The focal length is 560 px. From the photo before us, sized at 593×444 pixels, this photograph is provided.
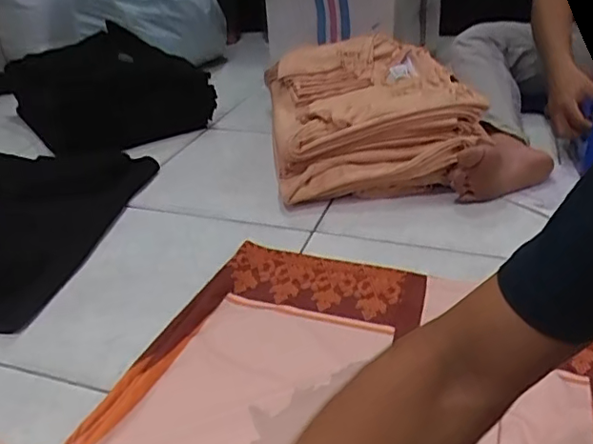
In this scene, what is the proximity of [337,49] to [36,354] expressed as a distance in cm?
101.9

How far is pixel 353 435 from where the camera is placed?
0.34 m

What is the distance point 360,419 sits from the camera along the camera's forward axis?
1.134 ft

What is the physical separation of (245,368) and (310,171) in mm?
410

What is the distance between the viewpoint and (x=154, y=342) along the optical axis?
0.69 m

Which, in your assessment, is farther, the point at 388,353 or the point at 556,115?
the point at 556,115

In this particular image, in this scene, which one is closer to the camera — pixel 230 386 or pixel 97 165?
pixel 230 386

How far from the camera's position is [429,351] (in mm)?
354

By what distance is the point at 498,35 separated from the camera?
52.05 inches

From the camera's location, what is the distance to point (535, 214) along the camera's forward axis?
1005 mm

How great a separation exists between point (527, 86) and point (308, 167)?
667 mm

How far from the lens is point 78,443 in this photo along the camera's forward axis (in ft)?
1.87

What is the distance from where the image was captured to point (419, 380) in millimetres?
347

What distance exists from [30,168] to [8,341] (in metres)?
0.53

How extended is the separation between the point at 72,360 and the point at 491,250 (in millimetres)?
700

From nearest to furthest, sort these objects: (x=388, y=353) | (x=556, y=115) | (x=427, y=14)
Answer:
1. (x=388, y=353)
2. (x=556, y=115)
3. (x=427, y=14)

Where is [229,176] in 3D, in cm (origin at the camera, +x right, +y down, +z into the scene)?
(-15.9, -10.7, 132.3)

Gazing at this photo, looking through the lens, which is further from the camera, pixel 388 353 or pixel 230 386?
pixel 230 386

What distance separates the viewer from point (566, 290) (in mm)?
324

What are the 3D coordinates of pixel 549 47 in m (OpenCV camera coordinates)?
(0.493, -0.341, 1.090)

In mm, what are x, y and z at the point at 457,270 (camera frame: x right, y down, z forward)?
(235, 70, 818)

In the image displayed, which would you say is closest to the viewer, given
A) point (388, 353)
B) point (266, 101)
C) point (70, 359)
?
point (388, 353)

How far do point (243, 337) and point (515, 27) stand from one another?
3.354 feet
